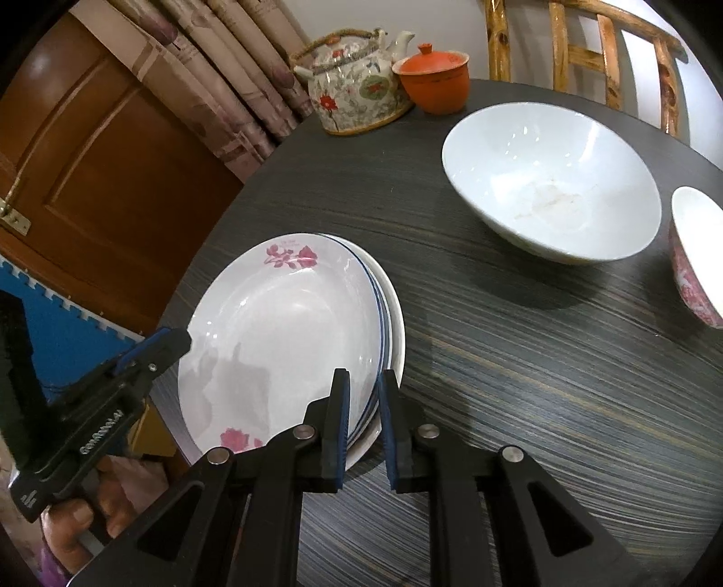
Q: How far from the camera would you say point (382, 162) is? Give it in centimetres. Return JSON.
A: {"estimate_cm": 26.0}
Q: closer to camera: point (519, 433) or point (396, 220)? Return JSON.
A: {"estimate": "point (519, 433)"}
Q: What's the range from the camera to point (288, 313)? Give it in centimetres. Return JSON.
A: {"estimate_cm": 20.2}
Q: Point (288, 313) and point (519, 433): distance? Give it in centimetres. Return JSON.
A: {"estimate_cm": 17.4}
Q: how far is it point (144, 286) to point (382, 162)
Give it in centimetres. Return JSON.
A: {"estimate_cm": 81.8}
